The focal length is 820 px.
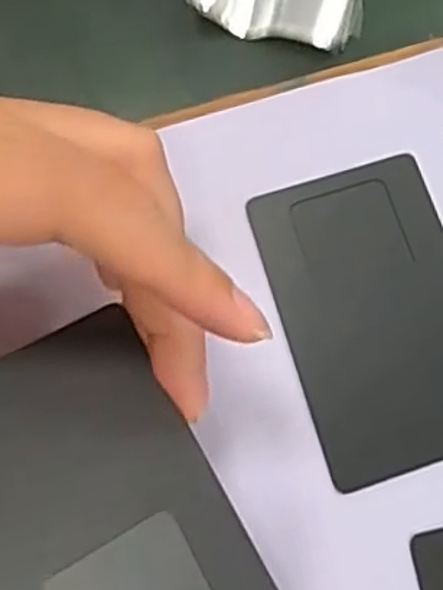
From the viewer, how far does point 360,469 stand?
0.226 m

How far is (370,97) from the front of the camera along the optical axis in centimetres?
24.6

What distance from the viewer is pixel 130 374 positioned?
202 mm

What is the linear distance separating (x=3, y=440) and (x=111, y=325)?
0.116ft

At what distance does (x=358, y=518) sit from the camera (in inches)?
8.77

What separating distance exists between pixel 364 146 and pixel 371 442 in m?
0.085

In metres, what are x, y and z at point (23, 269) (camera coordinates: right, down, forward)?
(-0.057, -0.008, 0.242)

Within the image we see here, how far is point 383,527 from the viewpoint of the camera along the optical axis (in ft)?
0.728

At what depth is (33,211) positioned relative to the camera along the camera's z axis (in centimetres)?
15.5

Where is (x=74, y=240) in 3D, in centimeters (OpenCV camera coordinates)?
(-2.8, -1.1, 15.9)

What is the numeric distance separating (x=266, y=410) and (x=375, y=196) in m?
0.070

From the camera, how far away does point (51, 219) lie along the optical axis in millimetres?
157

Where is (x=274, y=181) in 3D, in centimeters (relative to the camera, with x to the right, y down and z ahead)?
(1.6, -3.4, 24.2)

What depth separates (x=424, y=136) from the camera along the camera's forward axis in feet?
0.797

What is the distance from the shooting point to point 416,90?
0.246 m
